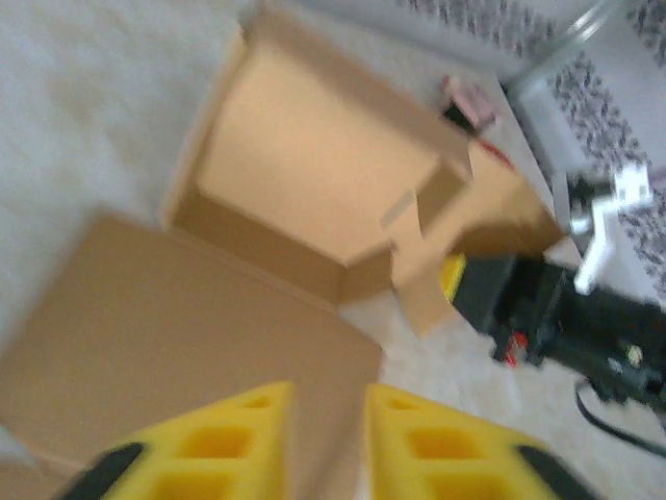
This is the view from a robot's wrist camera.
Check: pixel (466, 286) nearer than 30 in to camera? Yes or no? Yes.
need distance pixel (289, 379) to pixel (517, 378)
Tell me briefly. A string stretched from pixel (289, 379) to pixel (517, 378) would measure 9.9 in.
How far back from pixel (523, 243) is pixel (517, 378) along the optical axis? Tell me briefly. Measured from the camera, pixel (517, 378) sits behind pixel (523, 243) by 5.1 in.
